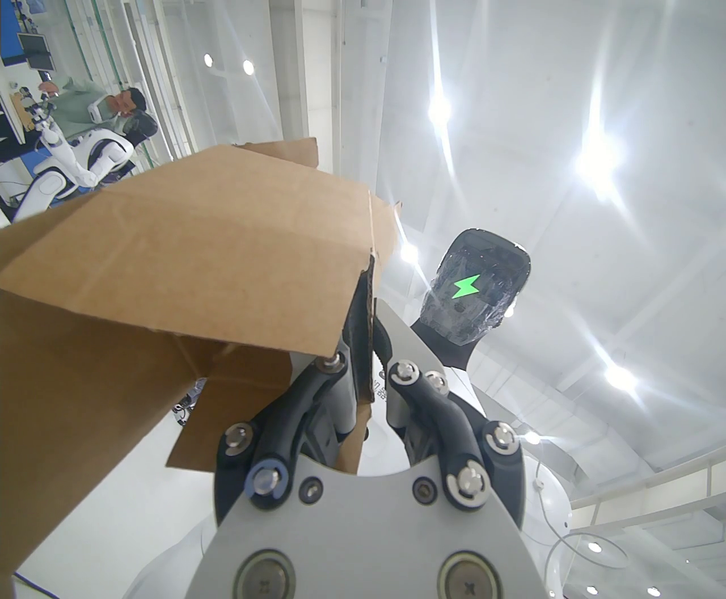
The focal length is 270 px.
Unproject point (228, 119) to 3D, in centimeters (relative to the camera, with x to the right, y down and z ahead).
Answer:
(-293.1, -370.4, 537.3)

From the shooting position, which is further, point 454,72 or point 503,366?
point 503,366

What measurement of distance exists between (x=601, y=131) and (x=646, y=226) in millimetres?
1165

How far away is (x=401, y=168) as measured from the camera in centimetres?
481.8

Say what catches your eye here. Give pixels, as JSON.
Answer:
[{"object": "carton", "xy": [171, 255]}]

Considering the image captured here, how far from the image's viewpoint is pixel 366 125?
15.258ft

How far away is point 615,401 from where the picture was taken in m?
4.021

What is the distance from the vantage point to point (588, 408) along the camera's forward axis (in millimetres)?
4472

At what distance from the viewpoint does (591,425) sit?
4.339 m

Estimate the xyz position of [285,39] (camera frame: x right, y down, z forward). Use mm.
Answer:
(-1366, -4129, 4053)

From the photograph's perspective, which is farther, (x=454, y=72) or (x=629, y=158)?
(x=454, y=72)

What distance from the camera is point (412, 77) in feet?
12.753

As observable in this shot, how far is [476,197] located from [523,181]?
0.727m

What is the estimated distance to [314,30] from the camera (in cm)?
378.4

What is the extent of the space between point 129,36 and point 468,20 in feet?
18.287

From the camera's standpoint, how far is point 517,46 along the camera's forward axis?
2.916 metres

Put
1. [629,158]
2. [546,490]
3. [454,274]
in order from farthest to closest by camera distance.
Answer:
[629,158] → [454,274] → [546,490]

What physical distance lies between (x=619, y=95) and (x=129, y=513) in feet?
17.836
